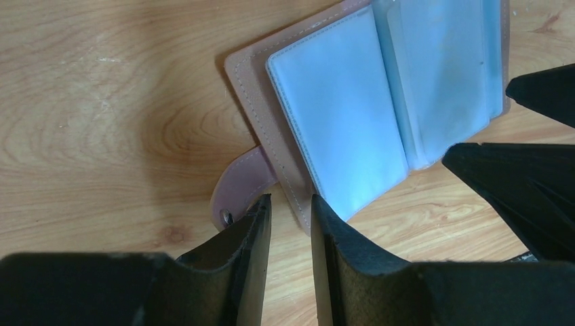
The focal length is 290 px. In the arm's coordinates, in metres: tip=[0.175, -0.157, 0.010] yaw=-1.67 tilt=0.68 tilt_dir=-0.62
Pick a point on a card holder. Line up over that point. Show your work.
Card holder: pixel (354, 88)
Spot straight below the gripper: (287, 197)
Offset right in the picture ≈ 0.029 m
Offset up in the picture ≈ 0.055 m
Picture right, in the arm's axes = (cos(yaw), sin(yaw)) = (cos(-1.67), sin(-1.67)) = (-0.099, -0.995)
Picture up, in the arm's axes = (-sin(yaw), cos(yaw)) = (0.995, -0.099)
Move = offset right * picture right + offset up * picture up = 0.029 * (-0.099, -0.995) + 0.055 * (0.995, -0.099) = (0.052, -0.034) m
Goal = tip + move = (0.175, -0.157) + (0.052, -0.034) = (0.227, -0.191) m
Distance to move = sqrt(0.052^2 + (-0.034)^2) = 0.062 m
Lined up before moving (within 0.02 m)? 0.062 >= 0.02, so no
